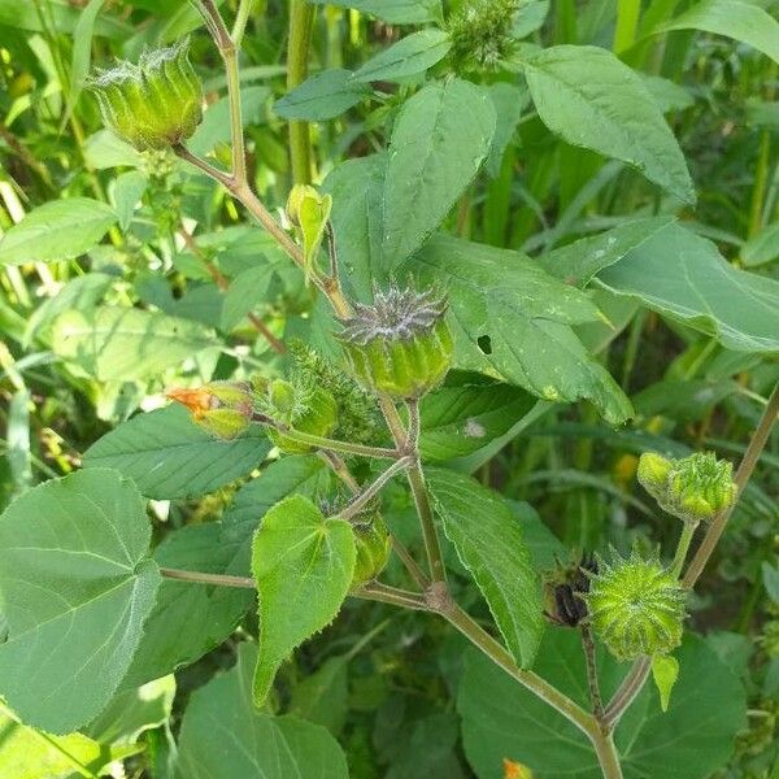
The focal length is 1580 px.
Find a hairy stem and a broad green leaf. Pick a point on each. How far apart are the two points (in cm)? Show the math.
Hairy stem: at (740, 484), depth ≈ 33.8 cm
Broad green leaf: at (519, 323), depth ≈ 32.2 cm
Difference across the image ≈ 5.9 cm
Depth difference = 33.8 − 32.2 = 1.6 cm
Straight-line distance = √(difference across the image² + depth difference²) = √(5.9² + 1.6²) = 6.1 cm
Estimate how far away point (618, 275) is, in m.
0.352
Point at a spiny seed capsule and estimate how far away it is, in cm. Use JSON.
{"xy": [400, 343], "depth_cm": 27.7}
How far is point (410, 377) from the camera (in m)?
0.281
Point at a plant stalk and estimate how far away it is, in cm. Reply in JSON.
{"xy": [209, 578], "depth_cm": 31.2}
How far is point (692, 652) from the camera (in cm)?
42.3
